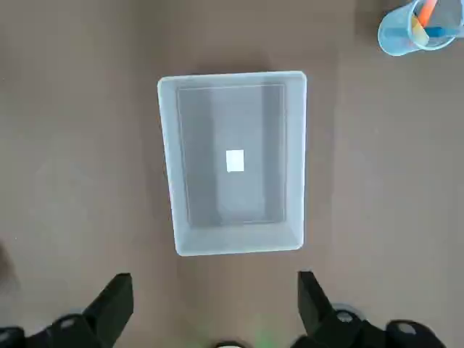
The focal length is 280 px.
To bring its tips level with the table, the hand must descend 434 mm.
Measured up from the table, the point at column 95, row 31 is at 0 mm.
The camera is 570 mm above the table.
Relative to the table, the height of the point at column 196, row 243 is 69 mm.
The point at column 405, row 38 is 68 mm above the table.
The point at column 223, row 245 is 83 mm above the table.
